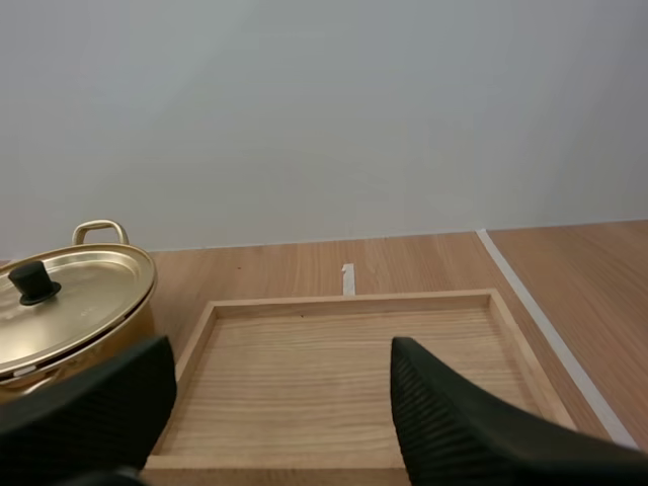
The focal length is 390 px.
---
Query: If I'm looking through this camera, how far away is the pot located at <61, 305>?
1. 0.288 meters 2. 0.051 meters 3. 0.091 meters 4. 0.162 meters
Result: 1.
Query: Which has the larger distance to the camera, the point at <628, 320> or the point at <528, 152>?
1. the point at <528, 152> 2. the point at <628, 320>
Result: 1.
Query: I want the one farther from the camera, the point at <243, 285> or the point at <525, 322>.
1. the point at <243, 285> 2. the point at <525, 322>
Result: 1.
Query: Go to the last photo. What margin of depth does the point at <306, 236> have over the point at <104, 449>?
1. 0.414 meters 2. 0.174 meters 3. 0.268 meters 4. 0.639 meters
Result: 1.
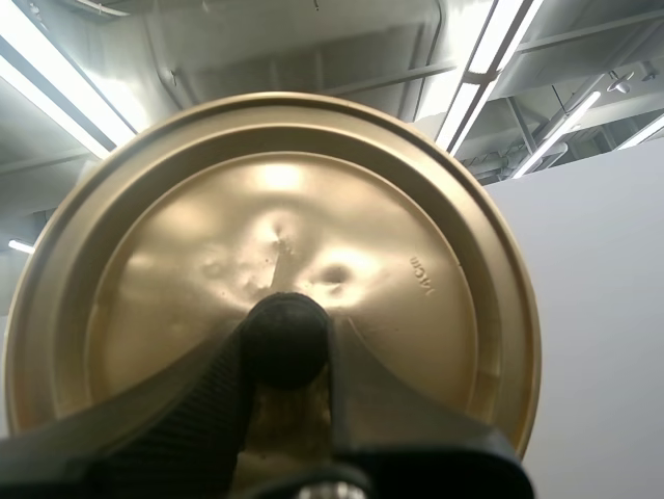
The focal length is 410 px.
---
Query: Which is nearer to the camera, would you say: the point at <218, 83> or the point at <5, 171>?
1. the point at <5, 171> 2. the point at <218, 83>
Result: 2.
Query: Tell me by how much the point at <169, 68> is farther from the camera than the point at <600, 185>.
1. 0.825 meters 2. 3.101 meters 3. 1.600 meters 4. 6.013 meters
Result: 3.
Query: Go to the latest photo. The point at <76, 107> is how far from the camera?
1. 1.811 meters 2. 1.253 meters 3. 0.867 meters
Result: 1.
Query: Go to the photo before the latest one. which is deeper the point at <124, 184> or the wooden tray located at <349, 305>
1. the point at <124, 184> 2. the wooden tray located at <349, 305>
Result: 1.
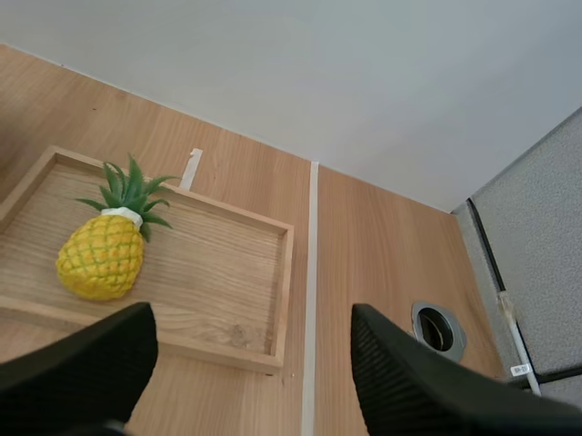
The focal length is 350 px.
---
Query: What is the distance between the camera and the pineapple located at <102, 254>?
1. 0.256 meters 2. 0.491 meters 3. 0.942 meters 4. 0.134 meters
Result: 1.
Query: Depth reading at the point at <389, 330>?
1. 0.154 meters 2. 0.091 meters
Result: 2.
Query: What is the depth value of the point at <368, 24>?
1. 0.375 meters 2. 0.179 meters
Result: 1.
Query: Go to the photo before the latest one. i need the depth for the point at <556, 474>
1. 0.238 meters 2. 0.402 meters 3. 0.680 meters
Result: 2.
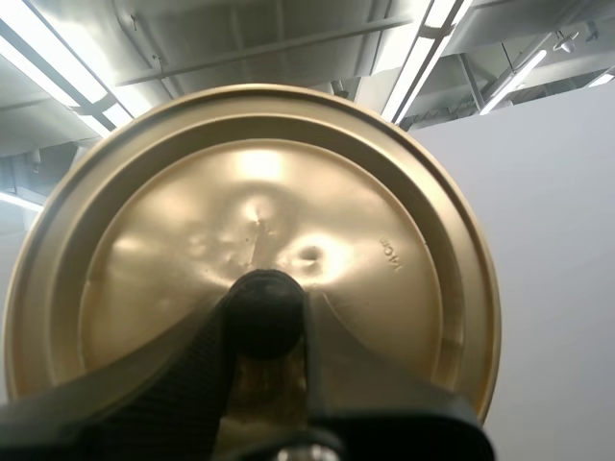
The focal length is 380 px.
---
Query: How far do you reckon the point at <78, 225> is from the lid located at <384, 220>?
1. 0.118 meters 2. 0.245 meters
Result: 1.
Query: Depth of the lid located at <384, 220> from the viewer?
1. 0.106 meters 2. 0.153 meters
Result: 2.
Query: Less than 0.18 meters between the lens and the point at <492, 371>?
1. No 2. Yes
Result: 2.
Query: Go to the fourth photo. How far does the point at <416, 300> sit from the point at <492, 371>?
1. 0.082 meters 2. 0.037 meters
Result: 2.
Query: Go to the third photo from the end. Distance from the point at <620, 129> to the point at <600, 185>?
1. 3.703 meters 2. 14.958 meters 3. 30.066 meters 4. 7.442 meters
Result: 1.
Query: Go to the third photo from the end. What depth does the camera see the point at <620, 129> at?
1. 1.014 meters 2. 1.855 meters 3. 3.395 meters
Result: 3.
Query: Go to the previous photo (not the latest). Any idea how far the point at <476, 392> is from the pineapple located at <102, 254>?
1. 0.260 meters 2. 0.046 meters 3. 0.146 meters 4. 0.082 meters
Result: 1.
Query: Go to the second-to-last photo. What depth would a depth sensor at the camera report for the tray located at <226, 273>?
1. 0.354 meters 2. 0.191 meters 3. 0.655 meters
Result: 1.
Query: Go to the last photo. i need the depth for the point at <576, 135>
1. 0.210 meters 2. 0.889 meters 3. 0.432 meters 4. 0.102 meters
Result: 3.
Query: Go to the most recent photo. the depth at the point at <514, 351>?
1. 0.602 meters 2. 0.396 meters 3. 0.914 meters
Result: 2.
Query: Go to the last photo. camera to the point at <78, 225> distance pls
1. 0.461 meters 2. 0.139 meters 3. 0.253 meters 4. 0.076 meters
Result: 2.
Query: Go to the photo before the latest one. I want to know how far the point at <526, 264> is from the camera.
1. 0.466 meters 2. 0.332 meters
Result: 1.
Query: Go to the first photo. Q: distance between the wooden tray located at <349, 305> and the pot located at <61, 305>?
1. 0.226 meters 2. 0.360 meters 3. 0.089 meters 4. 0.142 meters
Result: 1.
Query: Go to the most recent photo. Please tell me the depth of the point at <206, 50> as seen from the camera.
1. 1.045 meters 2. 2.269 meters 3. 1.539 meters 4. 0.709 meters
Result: 1.
